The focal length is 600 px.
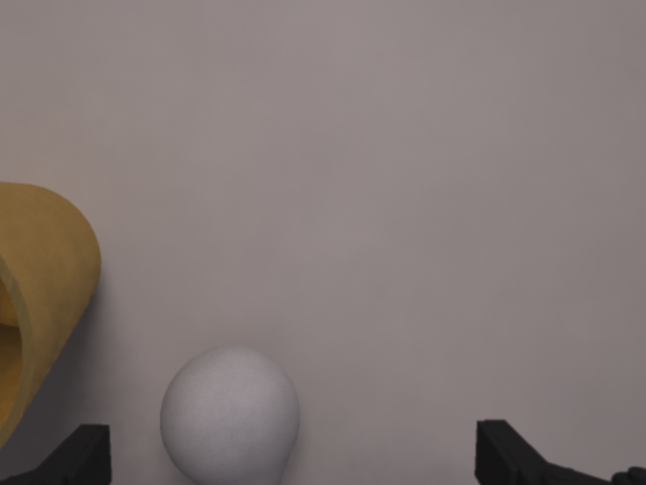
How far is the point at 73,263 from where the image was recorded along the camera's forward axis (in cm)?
19.6

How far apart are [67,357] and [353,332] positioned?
119 mm

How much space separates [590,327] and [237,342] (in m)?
0.149

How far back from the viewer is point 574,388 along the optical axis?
25.9 centimetres

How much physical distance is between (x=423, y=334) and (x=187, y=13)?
158 mm

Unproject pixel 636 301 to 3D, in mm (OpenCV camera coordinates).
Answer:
(131, 24, 252)

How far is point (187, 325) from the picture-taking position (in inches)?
9.68

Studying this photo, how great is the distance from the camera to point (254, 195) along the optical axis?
23.6 cm

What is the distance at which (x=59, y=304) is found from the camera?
17.3 cm

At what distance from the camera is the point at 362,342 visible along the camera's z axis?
0.822ft

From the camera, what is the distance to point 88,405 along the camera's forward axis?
251 millimetres

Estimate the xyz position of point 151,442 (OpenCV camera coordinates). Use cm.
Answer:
(-7.4, 8.6, 25.5)

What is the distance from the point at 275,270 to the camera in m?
0.243

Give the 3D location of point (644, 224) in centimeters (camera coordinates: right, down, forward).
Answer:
(13.1, -0.7, 24.6)

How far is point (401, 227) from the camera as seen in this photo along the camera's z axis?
0.242 m
